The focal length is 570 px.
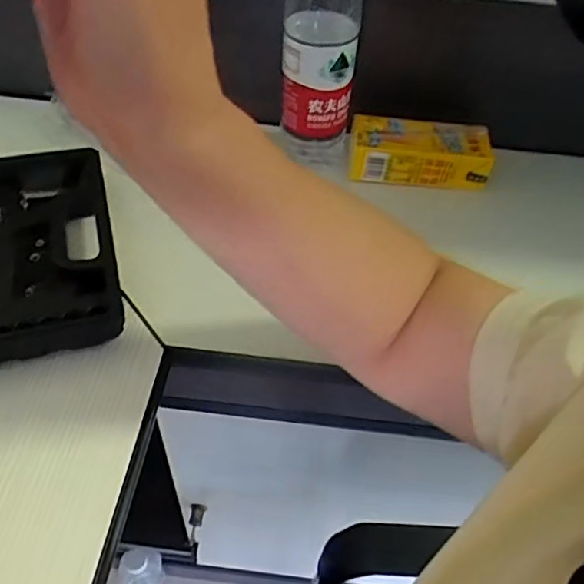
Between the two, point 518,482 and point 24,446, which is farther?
point 24,446

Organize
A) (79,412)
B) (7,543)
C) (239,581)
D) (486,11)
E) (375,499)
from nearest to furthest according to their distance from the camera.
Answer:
(7,543) → (79,412) → (486,11) → (375,499) → (239,581)

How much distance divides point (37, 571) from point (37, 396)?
0.354 ft

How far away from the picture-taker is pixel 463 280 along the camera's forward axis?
34.1 centimetres

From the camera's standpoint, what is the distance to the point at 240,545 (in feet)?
2.827

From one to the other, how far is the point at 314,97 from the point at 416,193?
0.520 feet

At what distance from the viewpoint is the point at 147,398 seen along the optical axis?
0.402 m

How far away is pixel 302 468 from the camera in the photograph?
2.051 feet

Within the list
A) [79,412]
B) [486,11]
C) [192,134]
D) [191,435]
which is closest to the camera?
[192,134]

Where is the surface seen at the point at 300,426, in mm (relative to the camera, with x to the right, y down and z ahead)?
(9, 130, 553)

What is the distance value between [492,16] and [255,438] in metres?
0.457

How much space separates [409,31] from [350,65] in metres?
0.105

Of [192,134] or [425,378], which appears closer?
[192,134]

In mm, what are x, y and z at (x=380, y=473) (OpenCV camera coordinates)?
(94, 193, 611)

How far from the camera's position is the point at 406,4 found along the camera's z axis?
51.7cm

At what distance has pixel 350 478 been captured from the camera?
631 millimetres

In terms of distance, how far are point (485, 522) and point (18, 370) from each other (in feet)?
1.013

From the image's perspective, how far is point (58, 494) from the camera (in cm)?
36.5

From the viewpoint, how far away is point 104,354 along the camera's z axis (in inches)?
16.18

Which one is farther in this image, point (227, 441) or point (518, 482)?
point (227, 441)

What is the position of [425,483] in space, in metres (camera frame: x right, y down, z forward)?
(0.143, 0.205, 0.614)

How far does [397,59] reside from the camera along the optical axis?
23.20 inches

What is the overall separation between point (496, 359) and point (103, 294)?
275 millimetres
